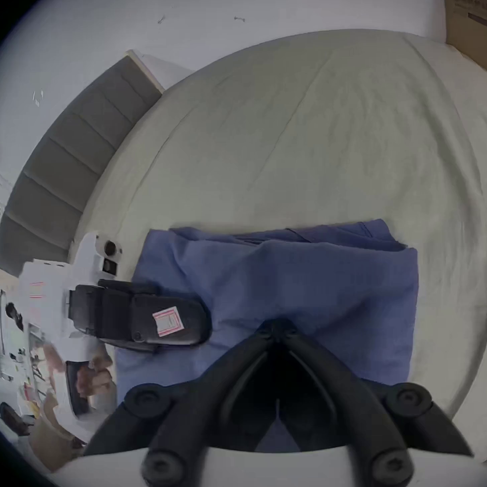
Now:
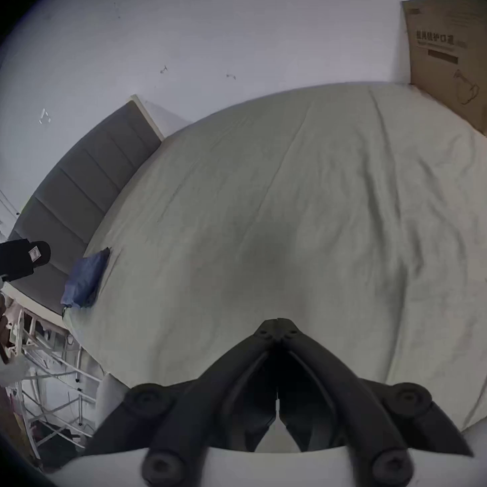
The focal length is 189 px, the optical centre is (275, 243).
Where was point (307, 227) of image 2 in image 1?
[353, 173]
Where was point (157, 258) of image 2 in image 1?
[139, 222]
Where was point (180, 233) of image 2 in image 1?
[167, 186]
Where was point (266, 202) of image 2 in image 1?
[286, 137]
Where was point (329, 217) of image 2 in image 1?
[387, 161]
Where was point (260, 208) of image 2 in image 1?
[278, 145]
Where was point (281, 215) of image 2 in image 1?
[311, 153]
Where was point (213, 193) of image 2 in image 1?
[212, 132]
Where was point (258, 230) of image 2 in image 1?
[274, 176]
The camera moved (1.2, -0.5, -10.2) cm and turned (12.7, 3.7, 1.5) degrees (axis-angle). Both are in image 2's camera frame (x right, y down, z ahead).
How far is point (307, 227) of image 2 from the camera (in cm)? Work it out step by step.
Match in image 1: (353, 173)
Lens distortion: too large to triangulate
Depth by eye: about 26.5 cm
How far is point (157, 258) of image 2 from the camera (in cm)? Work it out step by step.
Match in image 1: (139, 222)
Lens distortion: too large to triangulate
Depth by eye: about 32.8 cm
